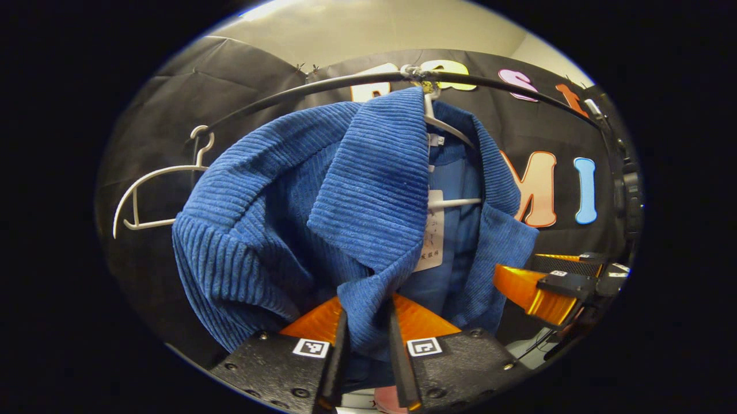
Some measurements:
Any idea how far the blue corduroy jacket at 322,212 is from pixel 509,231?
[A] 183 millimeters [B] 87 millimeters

[A] 183 millimeters

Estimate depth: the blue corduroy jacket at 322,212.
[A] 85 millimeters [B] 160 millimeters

[A] 85 millimeters

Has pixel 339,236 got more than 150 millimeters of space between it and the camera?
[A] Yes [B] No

[B] No

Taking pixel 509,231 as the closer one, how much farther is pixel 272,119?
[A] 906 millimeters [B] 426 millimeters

[B] 426 millimeters

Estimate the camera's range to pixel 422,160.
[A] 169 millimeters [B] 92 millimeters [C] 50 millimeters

[B] 92 millimeters

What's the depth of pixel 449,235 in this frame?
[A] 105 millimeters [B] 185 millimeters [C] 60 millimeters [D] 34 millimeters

[B] 185 millimeters

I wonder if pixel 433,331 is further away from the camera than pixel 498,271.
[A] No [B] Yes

[A] No

